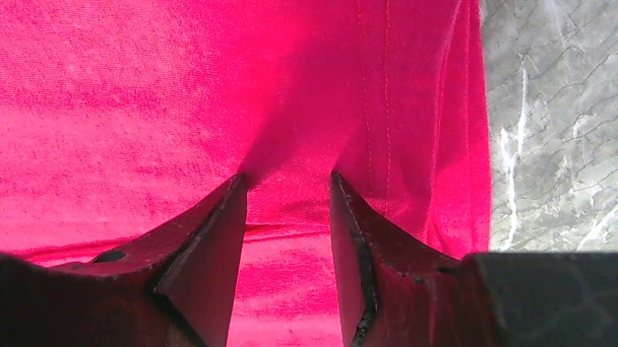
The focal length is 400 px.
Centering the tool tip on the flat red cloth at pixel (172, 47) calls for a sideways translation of 0.035 m left.
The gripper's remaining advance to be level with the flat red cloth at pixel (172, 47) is 0.018 m.
